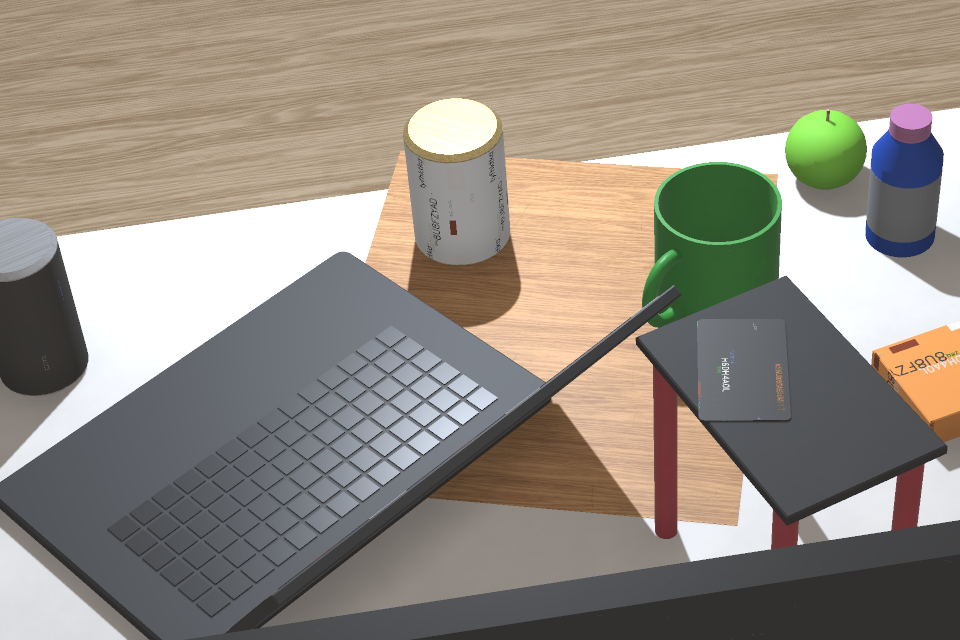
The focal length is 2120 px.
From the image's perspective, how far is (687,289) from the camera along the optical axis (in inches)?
59.60

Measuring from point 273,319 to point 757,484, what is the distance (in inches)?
19.04

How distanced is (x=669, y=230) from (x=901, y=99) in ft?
5.201

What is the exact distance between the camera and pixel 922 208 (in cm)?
156.1

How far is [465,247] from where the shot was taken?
1599mm

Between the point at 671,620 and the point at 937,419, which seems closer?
the point at 671,620

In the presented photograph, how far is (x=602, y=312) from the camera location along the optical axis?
5.151ft

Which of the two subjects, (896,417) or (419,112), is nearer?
(896,417)

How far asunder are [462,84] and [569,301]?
60.40 inches

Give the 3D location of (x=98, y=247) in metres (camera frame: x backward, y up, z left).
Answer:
(-1.661, 0.057, 0.299)

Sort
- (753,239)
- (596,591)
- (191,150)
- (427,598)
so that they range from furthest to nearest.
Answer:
(191,150), (753,239), (427,598), (596,591)

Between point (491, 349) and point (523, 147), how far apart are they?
4.777 feet

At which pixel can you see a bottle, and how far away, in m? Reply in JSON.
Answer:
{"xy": [904, 184], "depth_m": 1.544}

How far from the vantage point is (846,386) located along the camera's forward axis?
1.261 meters

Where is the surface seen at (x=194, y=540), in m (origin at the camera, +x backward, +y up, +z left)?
(-1.418, -0.148, 0.191)

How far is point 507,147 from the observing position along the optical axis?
296.6cm

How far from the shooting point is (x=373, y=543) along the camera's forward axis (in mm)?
1423

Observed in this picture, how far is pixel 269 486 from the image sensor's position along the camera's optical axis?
57.03 inches
